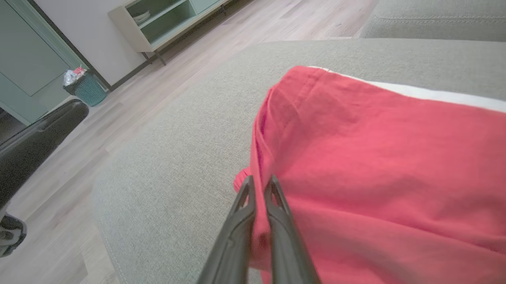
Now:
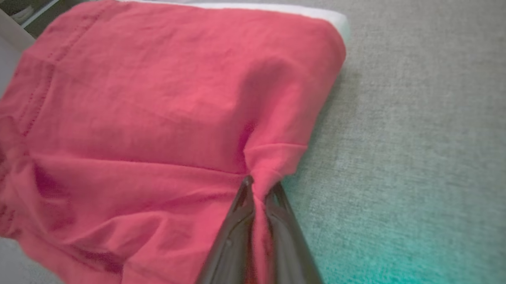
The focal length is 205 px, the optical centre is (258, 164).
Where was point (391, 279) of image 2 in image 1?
out of view
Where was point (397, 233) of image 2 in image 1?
out of view
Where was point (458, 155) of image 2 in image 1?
out of view
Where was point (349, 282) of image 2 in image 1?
out of view
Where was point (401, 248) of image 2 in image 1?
out of view
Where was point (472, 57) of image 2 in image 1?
out of view
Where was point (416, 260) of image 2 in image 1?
out of view
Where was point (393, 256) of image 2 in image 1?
out of view
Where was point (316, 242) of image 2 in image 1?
out of view
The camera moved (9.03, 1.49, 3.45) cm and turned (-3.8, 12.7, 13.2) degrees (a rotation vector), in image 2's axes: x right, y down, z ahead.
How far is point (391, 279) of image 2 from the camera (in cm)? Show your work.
Match in image 1: out of view, so can't triangulate
Depth by eye ~ 7.3 cm
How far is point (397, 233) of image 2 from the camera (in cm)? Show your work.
Match in image 1: out of view, so can't triangulate
Depth by eye ~ 7.9 cm
